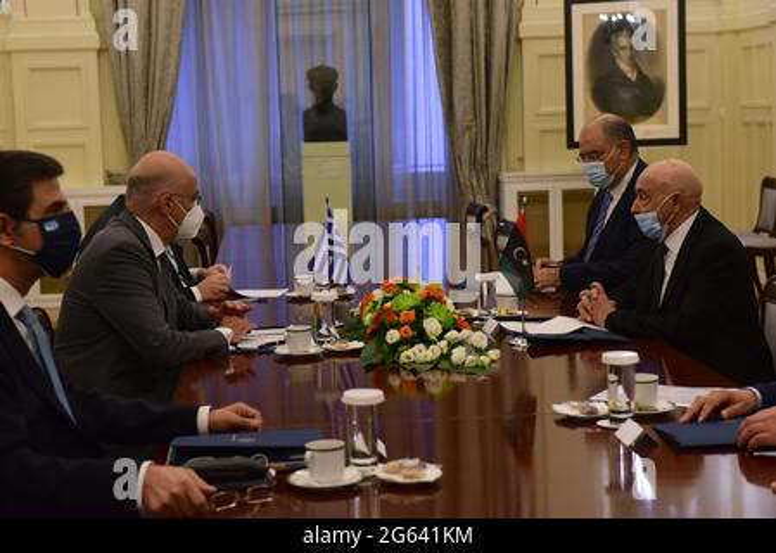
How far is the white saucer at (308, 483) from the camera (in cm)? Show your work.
Edge pixels: (286, 481), (363, 476)
Actual size ≈ 16.0 cm
Apparent size = √((363 − 286)² + (481 − 476)²) = 77 px
Focal length ≈ 1250 px
Distance = focal length × actual size / apparent size = 1250 × 16.0 / 77 = 259.7 cm
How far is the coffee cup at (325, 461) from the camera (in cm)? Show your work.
Edge pixels: (325, 438), (325, 484)
Actual size ≈ 9.5 cm
Apparent size = 484 − 438 = 46 px
Distance = focal length × actual size / apparent size = 1250 × 9.5 / 46 = 258.2 cm
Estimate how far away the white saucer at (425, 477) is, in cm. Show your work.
Edge pixels: (375, 476), (442, 472)
Actual size ≈ 14.0 cm
Apparent size = √((442 − 375)² + (476 − 472)²) = 67 px
Distance = focal length × actual size / apparent size = 1250 × 14.0 / 67 = 261.2 cm
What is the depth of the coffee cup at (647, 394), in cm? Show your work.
Edge pixels: (647, 372), (645, 411)
Actual size ≈ 9.7 cm
Apparent size = √((647 − 645)² + (411 − 372)²) = 39 px
Distance = focal length × actual size / apparent size = 1250 × 9.7 / 39 = 310.9 cm
